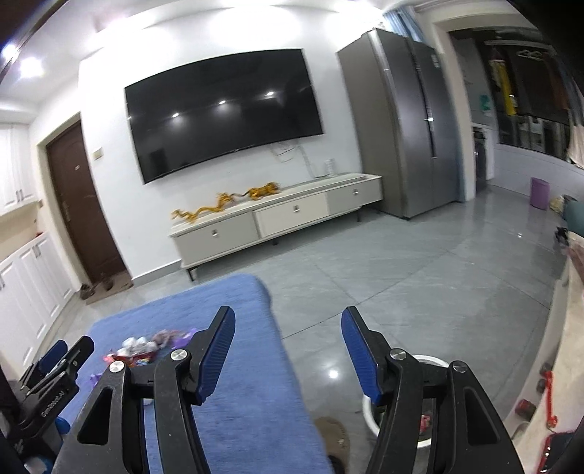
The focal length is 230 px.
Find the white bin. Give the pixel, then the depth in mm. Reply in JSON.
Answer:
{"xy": [369, 408], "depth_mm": 377}

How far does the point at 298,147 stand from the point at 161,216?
1314 mm

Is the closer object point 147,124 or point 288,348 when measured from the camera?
point 288,348

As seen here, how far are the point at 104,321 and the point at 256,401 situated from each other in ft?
1.922

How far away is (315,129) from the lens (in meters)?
1.728

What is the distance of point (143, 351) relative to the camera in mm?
337

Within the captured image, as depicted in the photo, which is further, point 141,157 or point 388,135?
point 388,135

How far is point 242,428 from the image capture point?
22.8 centimetres

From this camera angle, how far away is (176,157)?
4.766 ft

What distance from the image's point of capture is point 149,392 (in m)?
0.064

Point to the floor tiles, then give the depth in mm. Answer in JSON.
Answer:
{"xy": [420, 284], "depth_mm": 1052}

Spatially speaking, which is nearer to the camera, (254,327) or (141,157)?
(254,327)

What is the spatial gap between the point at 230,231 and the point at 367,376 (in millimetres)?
1609

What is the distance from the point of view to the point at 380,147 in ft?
5.597

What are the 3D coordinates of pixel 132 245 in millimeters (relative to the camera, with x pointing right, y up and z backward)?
(-1355, 73, -1620)

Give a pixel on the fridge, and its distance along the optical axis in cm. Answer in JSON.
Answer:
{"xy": [398, 124], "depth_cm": 140.1}

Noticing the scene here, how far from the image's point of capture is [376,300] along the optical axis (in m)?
1.048

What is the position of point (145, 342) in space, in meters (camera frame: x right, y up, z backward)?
(-0.280, -0.175, -0.351)

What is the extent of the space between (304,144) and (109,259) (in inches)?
97.74

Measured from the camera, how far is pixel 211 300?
0.514 metres
